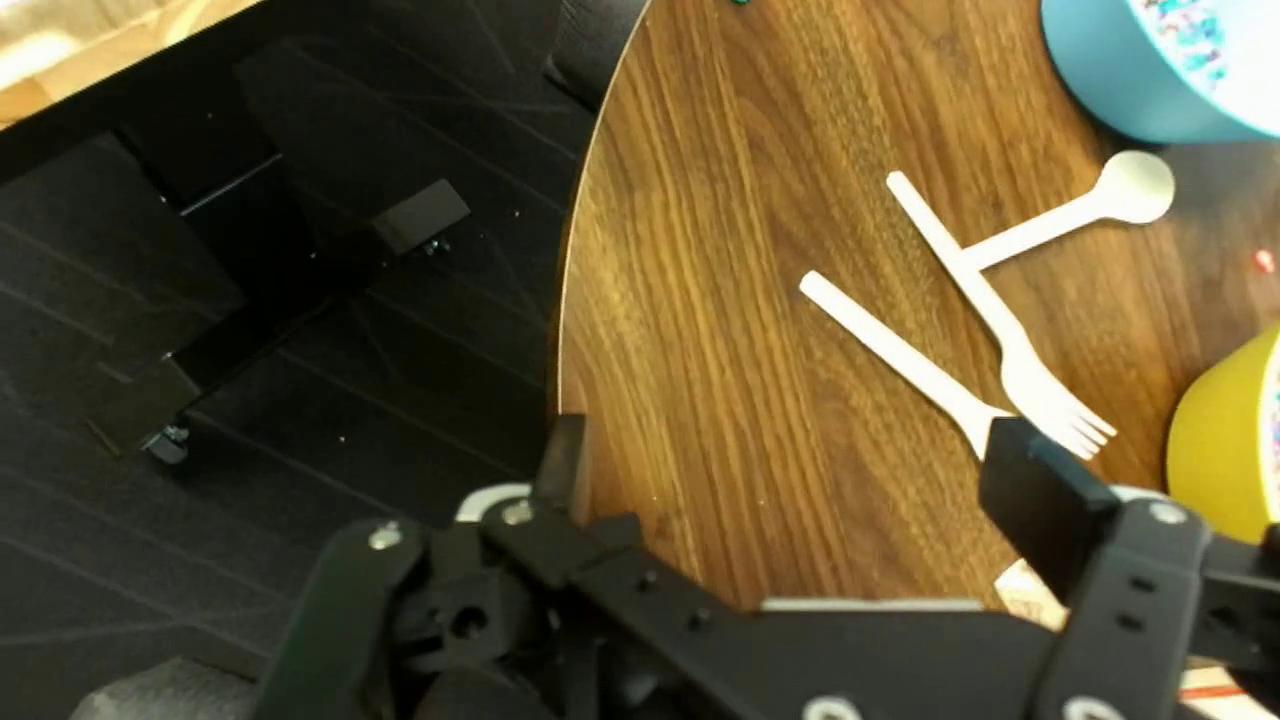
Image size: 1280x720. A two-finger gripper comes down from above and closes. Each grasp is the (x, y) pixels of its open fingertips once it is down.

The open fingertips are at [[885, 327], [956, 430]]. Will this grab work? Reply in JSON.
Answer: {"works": false, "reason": "slips"}

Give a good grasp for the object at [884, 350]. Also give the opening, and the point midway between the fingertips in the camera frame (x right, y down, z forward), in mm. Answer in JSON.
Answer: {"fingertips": [[902, 429], [935, 327]], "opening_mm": 50, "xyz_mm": [118, 6, 316]}

